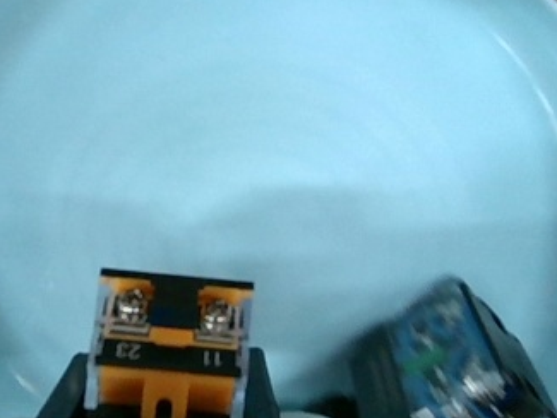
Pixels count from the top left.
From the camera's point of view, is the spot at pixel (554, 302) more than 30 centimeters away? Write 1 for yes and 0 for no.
0
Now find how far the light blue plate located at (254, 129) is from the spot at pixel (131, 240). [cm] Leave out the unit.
4.6
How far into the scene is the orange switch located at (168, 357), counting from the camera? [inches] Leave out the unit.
4.8
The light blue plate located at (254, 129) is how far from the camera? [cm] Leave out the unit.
16.2
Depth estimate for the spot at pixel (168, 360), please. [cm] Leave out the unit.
12.1
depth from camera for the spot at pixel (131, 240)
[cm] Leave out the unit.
17.6
